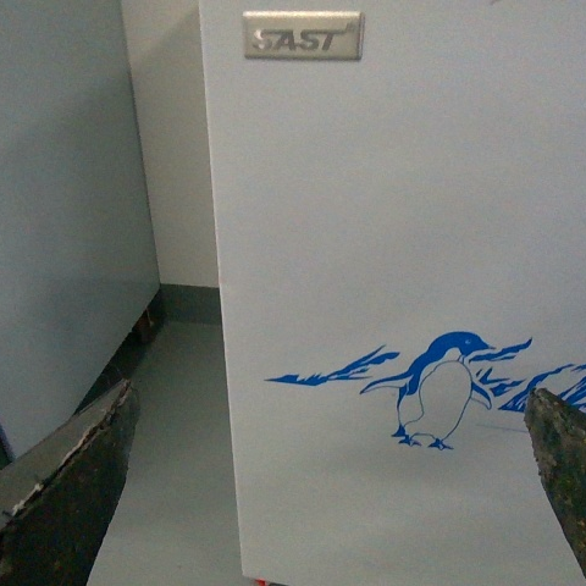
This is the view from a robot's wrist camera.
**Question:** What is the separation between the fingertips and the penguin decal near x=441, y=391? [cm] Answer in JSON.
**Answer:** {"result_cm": 32.5}

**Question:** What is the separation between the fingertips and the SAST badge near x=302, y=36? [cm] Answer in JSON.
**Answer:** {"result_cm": 25.0}

